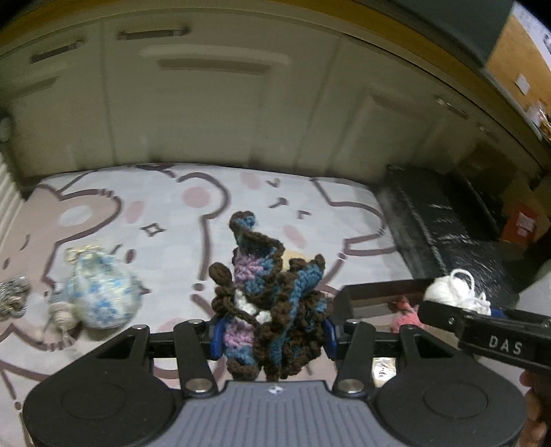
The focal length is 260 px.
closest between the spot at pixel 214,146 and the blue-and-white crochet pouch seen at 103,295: the blue-and-white crochet pouch seen at 103,295
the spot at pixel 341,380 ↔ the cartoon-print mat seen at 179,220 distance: 35.6 centimeters
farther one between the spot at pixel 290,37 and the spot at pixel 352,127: the spot at pixel 352,127
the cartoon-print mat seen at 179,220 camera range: 36.8 centimeters
